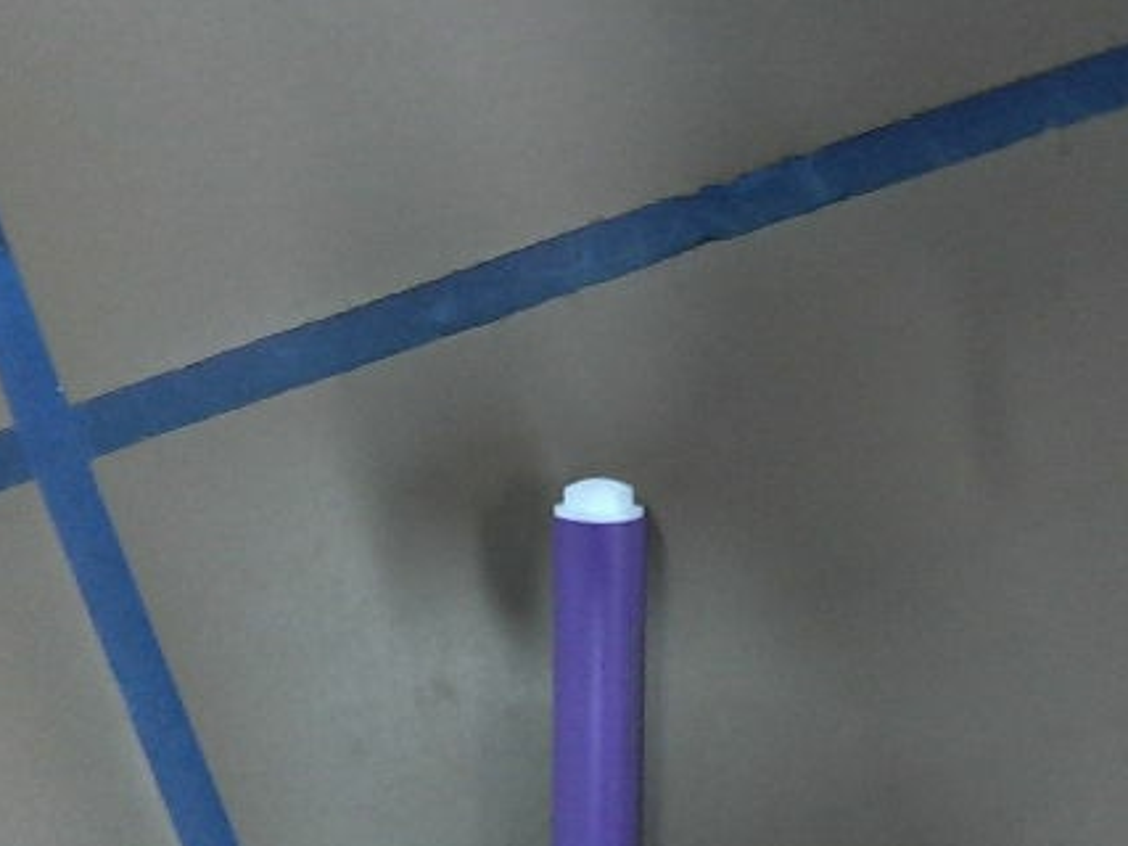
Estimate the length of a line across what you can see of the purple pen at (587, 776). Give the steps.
Real span ≈ 1.5 cm
Edge pixels: (553, 776), (638, 778)
Span in the image = √((638 - 553)² + (778 - 776)²) = 85 px
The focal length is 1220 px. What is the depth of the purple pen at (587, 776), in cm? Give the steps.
Distance from the camera = focal length · real span / span in the image = 1220 · 1.5 / 85 = 21.5 cm
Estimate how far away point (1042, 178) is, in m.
0.21
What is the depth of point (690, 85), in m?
0.21
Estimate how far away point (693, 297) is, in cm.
21.4
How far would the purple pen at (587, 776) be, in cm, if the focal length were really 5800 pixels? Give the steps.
Distance from the camera = focal length · real span / span in the image = 5800 · 1.5 / 85 = 102.4 cm
